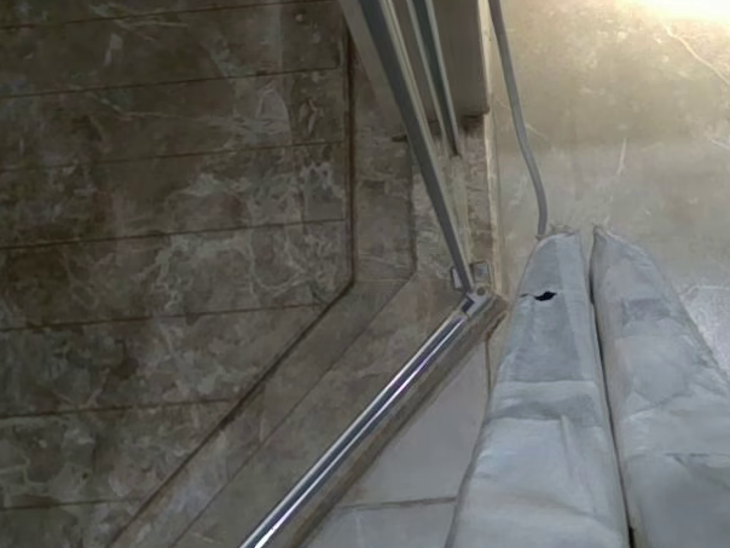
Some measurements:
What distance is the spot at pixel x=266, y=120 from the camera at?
78.0 centimetres
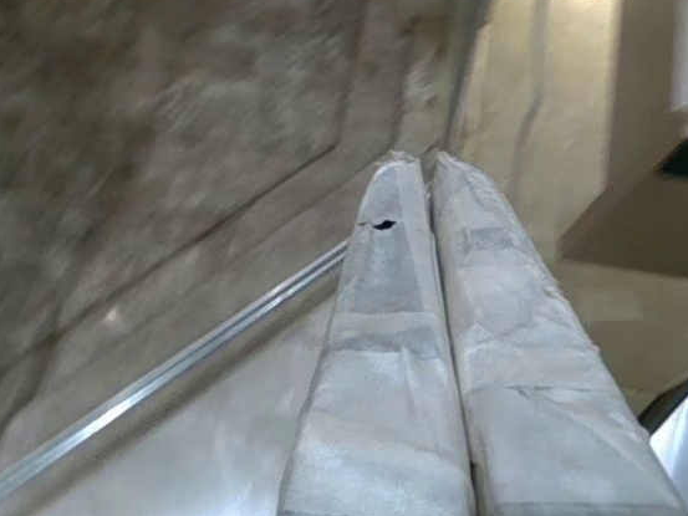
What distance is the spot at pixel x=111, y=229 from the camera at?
78.0 centimetres
